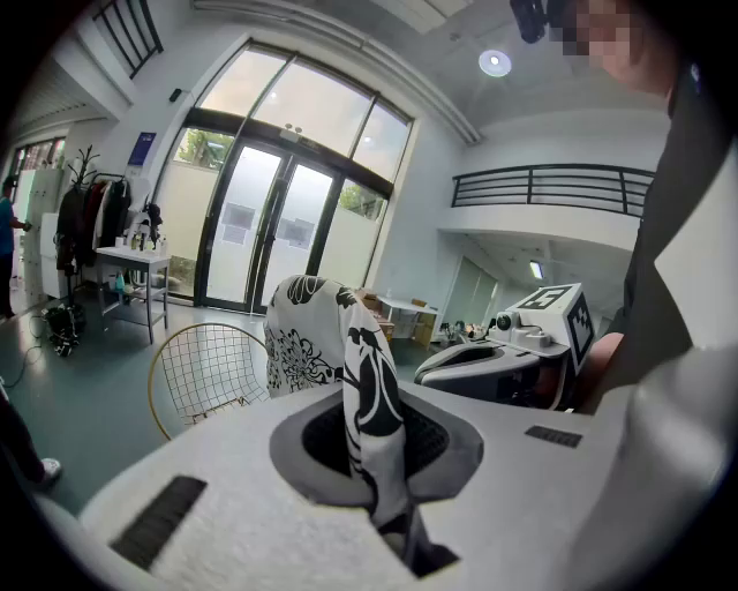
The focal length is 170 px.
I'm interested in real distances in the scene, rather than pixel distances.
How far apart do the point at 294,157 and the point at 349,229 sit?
4.549ft

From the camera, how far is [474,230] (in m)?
2.670

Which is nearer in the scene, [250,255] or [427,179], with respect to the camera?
[250,255]

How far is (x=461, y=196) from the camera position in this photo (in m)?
3.127

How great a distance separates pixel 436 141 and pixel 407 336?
4.121 m

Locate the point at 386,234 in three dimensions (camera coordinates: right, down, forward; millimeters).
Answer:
(281, -1010, 2807)

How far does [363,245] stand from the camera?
2.953 m

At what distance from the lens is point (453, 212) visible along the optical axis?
3.038 m

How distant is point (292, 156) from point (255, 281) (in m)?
1.882

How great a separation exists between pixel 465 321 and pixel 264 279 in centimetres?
564.6

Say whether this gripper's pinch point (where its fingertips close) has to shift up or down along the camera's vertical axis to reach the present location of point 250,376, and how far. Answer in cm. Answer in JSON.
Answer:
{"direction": "down", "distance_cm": 66.2}

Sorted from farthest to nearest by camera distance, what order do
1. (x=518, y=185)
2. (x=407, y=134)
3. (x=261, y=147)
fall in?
(x=407, y=134)
(x=518, y=185)
(x=261, y=147)

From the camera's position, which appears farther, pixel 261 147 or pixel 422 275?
pixel 422 275

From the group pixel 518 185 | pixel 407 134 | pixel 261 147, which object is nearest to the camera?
pixel 261 147

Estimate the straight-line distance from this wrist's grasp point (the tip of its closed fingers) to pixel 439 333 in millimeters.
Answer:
4779

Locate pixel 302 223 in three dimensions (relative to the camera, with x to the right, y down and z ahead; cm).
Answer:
(-99.2, -106.4, 236.8)

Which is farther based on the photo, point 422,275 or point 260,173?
point 422,275

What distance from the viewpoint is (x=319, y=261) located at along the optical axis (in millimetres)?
2619

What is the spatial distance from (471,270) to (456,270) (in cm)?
102.5

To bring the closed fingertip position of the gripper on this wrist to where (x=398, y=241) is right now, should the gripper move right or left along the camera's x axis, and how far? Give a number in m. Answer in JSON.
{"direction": "right", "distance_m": 0.486}

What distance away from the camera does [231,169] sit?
163.7 centimetres

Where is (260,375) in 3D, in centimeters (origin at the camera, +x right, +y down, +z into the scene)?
(-98.4, 72.0, 132.8)

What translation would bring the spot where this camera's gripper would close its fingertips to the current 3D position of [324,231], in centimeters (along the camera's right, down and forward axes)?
(-70.4, -103.5, 242.5)

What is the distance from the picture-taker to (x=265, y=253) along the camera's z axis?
2.206 meters

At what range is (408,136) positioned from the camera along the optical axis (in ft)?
8.859

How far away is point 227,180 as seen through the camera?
1665 millimetres

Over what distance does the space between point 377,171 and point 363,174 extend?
0.338 m
